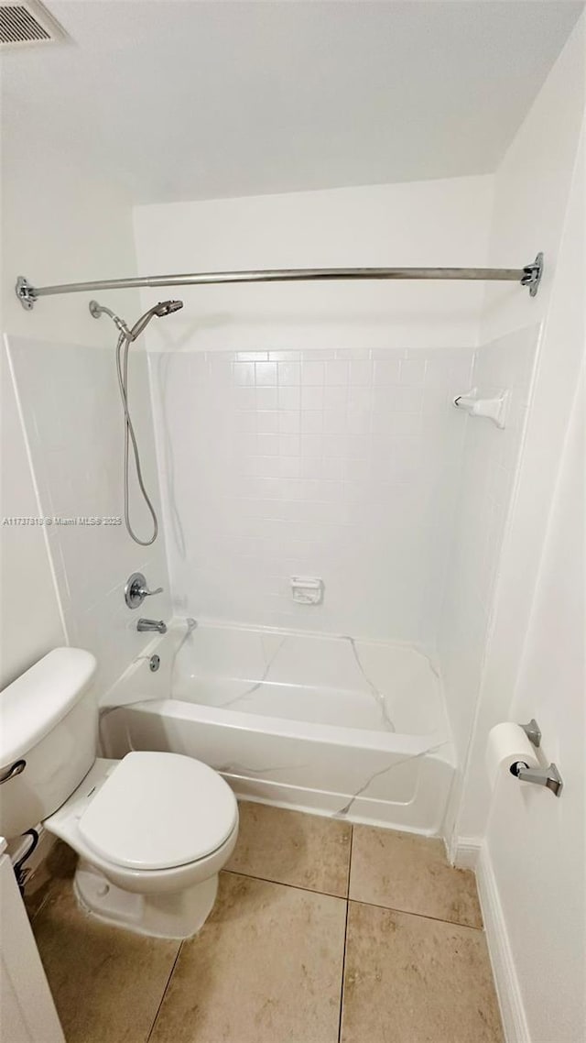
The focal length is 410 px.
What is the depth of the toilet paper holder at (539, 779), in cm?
80.9
